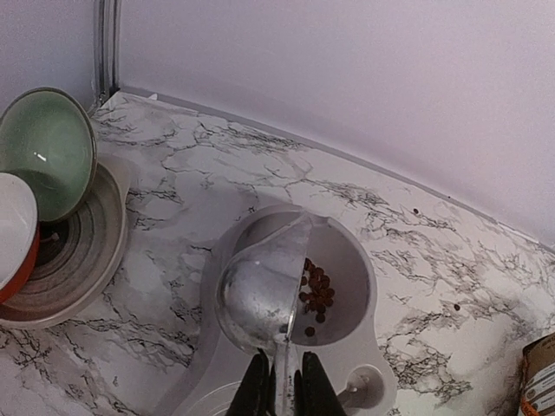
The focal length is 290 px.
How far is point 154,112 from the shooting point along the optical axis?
1.207 ft

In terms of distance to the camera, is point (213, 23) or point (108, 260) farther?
point (213, 23)

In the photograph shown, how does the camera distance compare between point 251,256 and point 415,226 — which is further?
point 415,226

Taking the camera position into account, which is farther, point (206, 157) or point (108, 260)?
point (206, 157)

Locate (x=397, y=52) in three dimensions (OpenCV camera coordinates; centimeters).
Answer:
(15.5, -21.8, 33.3)

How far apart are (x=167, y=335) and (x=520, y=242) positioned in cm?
68.8

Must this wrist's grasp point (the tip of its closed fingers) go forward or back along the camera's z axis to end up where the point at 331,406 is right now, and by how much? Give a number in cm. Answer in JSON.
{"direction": "back", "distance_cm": 3.2}

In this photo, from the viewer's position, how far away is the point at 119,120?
33.7 centimetres

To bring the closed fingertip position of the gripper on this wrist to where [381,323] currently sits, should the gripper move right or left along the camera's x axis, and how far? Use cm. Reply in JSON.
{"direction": "right", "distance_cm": 10.3}

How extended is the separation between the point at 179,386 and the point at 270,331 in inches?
5.56

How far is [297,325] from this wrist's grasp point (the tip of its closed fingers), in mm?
168

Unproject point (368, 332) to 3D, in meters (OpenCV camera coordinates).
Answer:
(0.069, 0.095, 0.216)

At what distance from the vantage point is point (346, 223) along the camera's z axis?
13.95 inches

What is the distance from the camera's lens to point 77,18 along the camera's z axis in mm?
267

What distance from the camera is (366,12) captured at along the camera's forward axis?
300 millimetres

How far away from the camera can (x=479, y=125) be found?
388 mm

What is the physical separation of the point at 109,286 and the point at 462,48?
1.643 feet

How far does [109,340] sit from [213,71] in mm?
368

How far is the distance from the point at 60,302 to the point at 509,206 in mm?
748

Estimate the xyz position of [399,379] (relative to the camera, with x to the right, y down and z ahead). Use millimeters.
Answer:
(118, 168, 248)

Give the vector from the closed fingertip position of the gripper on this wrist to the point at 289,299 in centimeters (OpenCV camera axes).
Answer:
(0.1, -2.0, 1.7)

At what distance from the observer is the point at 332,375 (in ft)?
0.611

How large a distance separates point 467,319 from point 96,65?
26.15 inches

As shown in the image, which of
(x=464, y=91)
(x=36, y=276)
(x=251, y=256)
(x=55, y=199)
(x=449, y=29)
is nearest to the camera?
(x=251, y=256)

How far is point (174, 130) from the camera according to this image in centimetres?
35.8

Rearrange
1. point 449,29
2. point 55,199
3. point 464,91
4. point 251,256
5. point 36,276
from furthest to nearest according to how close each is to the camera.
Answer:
point 464,91 → point 449,29 → point 55,199 → point 36,276 → point 251,256

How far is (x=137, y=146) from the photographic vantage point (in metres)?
0.322
